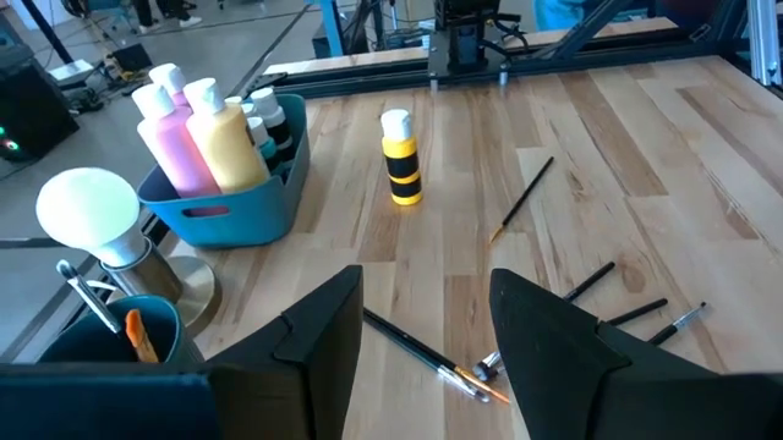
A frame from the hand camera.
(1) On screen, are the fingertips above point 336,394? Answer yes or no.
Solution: Yes.
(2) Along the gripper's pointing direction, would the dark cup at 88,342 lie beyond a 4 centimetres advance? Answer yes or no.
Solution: Yes.
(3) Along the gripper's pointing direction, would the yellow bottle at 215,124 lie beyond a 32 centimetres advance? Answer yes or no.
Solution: No.
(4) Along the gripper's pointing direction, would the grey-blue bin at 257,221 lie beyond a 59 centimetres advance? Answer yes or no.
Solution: No.
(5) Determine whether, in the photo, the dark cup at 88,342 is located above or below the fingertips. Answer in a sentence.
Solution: The dark cup at 88,342 appears below the fingertips in the photo.
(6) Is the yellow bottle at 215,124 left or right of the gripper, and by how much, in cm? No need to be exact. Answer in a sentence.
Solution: I need to move sideways to line up with the yellow bottle at 215,124, and the move is 16 centimetres to the left.
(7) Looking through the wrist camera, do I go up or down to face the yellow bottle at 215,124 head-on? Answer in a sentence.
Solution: The gripper, to aim squarely at the yellow bottle at 215,124, must move in the image up.
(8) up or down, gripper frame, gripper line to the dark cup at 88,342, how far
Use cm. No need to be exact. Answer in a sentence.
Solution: In the end effector frame, the vertical misalignment between the approach axis and the dark cup at 88,342 is 9 centimetres down.
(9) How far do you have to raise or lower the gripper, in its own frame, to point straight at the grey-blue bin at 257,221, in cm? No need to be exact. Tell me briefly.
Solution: You'd move 8 centimetres down.
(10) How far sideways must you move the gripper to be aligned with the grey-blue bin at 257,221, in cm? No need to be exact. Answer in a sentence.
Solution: Taken left-right from the claw, the grey-blue bin at 257,221 is located 15 centimetres to the left.
